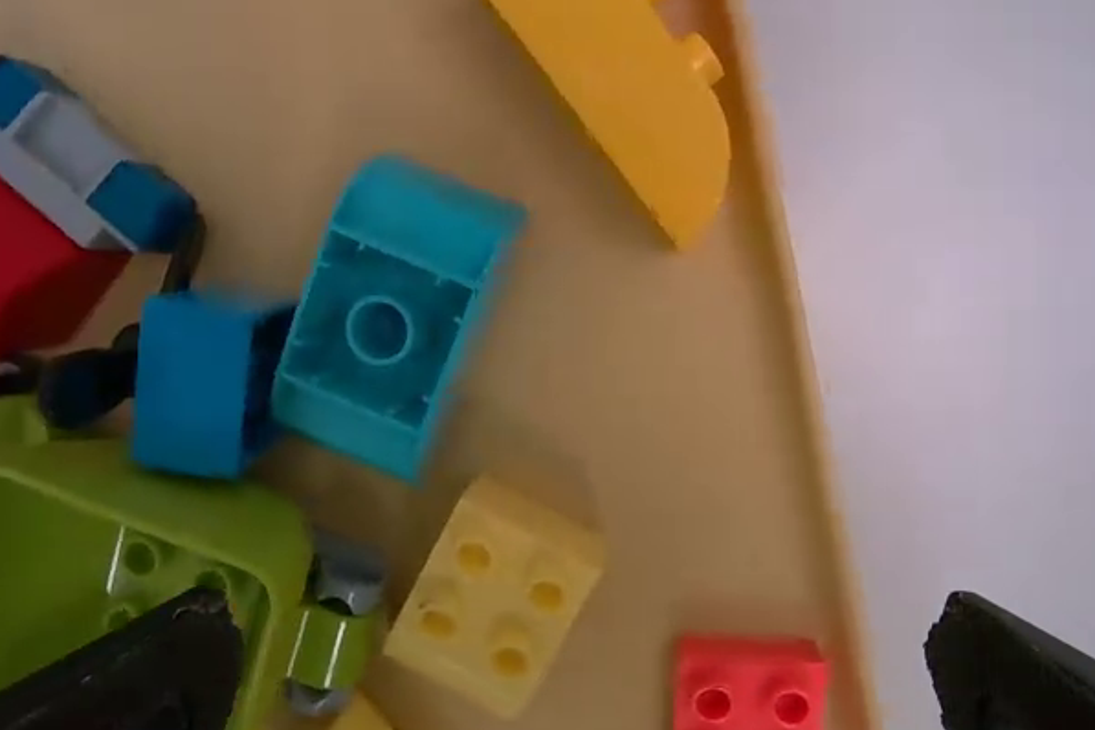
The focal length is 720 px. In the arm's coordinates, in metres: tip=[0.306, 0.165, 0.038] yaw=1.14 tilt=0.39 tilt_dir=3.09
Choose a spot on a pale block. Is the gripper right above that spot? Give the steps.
Pale block: at (496, 598)
Going straight down, the gripper lands at: (625, 497)
Offset right in the picture ≈ -0.025 m
Offset up in the picture ≈ -0.016 m
Picture right, in the arm's axes = (cos(yaw), sin(yaw)) = (cos(1.14), sin(1.14)) = (0.418, 0.909)
Picture up, in the arm's axes = (-sin(yaw), cos(yaw)) = (-0.909, 0.418)
Move = offset right · picture right + offset up · picture up = -0.025 · (0.418, 0.909) + (-0.016) · (-0.909, 0.418) = (0.004, -0.029) m
Target = tip + move = (0.306, 0.165) + (0.004, -0.029) = (0.310, 0.136) m
Length of the move = √(0.004² + (-0.029)²) = 0.029 m
Lined up (within 0.02 m)? 0.029 ≥ 0.02, so no
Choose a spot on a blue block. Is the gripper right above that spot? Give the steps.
Blue block: at (202, 382)
Going straight down, the gripper lands at: (625, 497)
Offset right in the picture ≈ -0.074 m
Offset up in the picture ≈ 0.030 m
Picture right, in the arm's axes = (cos(yaw), sin(yaw)) = (cos(1.14), sin(1.14)) = (0.418, 0.909)
Picture up, in the arm's axes = (-sin(yaw), cos(yaw)) = (-0.909, 0.418)
Move = offset right · picture right + offset up · picture up = -0.074 · (0.418, 0.909) + 0.030 · (-0.909, 0.418) = (-0.058, -0.055) m
Target = tip + move = (0.306, 0.165) + (-0.058, -0.055) = (0.248, 0.110) m
Length of the move = √((-0.058)² + (-0.055)²) = 0.080 m
Lined up (within 0.02 m)? 0.080 ≥ 0.02, so no
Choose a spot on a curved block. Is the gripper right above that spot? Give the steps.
Curved block: at (611, 61)
Going straight down, the gripper lands at: (625, 497)
Offset right in the picture ≈ 0.000 m
Offset up in the picture ≈ 0.083 m
Picture right, in the arm's axes = (cos(yaw), sin(yaw)) = (cos(1.14), sin(1.14)) = (0.418, 0.909)
Picture up, in the arm's axes = (-sin(yaw), cos(yaw)) = (-0.909, 0.418)
Move = offset right · picture right + offset up · picture up = 0.000 · (0.418, 0.909) + 0.083 · (-0.909, 0.418) = (-0.075, 0.035) m
Target = tip + move = (0.306, 0.165) + (-0.075, 0.035) = (0.231, 0.200) m
Length of the move = √((-0.075)² + 0.035²) = 0.083 m
Lined up (within 0.02 m)? 0.083 ≥ 0.02, so no
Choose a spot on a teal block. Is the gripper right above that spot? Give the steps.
Teal block: at (391, 301)
Going straight down, the gripper lands at: (625, 497)
Offset right in the picture ≈ -0.042 m
Offset up in the picture ≈ 0.043 m
Picture right, in the arm's axes = (cos(yaw), sin(yaw)) = (cos(1.14), sin(1.14)) = (0.418, 0.909)
Picture up, in the arm's axes = (-sin(yaw), cos(yaw)) = (-0.909, 0.418)
Move = offset right · picture right + offset up · picture up = -0.042 · (0.418, 0.909) + 0.043 · (-0.909, 0.418) = (-0.057, -0.020) m
Target = tip + move = (0.306, 0.165) + (-0.057, -0.020) = (0.249, 0.145) m
Length of the move = √((-0.057)² + (-0.020)²) = 0.060 m
Lined up (within 0.02 m)? 0.060 ≥ 0.02, so no
